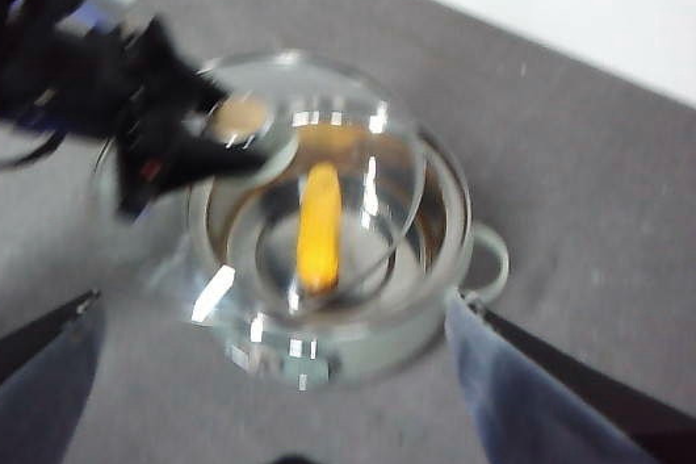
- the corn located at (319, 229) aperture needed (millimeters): 38
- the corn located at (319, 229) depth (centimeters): 53
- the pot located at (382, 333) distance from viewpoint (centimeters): 43
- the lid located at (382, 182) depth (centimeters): 56
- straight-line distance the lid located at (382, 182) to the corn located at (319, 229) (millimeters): 79
